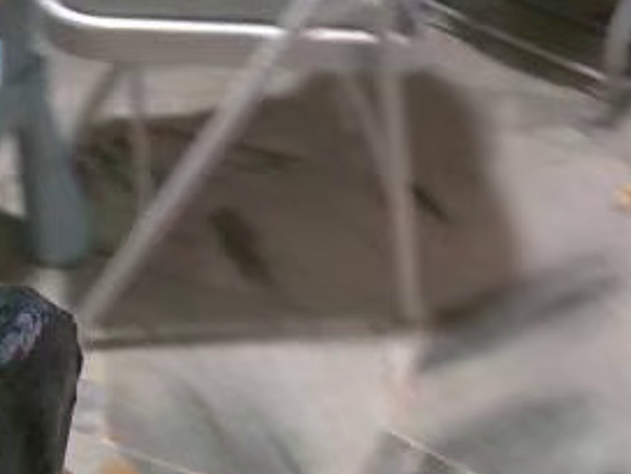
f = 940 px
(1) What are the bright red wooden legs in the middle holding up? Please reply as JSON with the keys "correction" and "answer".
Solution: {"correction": "The legs are silvery grey and look like metal, not bright red wood.", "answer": "They join a shiny metal frame at the top, but what it supports is out of view."}
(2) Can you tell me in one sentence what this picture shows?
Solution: It's a blurry, low view of slim metal furniture legs standing on a pale floor with a big shadow beneath them, and a dark object at the lower left edge.
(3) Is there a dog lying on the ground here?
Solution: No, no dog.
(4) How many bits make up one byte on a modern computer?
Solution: Eight bits
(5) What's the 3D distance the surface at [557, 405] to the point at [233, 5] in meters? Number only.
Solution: 0.585
